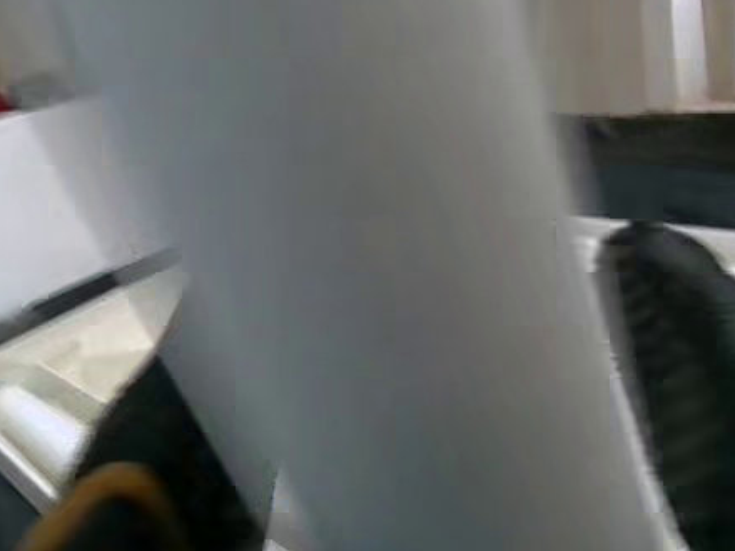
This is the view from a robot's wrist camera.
Q: How far away does pixel x=169, y=10 sit from the point where this was shot?
A: 6.4 centimetres
Q: How far away does pixel x=714, y=57 sit from the point where this was shot?
A: 69.3 centimetres
Q: How far away does pixel x=10, y=431 sit from the point where this was shot?
A: 36.8 centimetres
